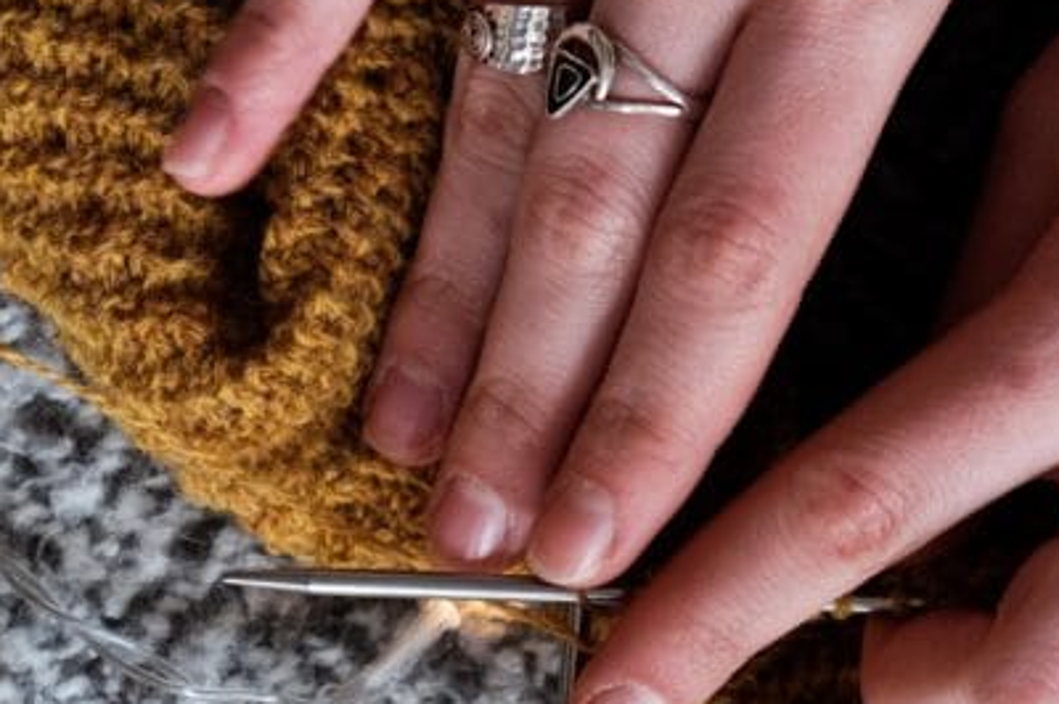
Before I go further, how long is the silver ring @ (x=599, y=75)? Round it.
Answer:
2 cm
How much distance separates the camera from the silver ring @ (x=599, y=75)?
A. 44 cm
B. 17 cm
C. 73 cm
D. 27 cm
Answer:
A. 44 cm
